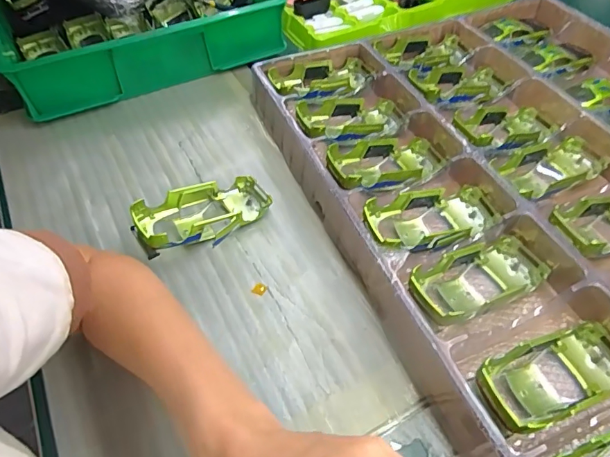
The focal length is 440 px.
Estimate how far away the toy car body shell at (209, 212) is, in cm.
43.2
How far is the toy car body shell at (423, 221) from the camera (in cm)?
41.8
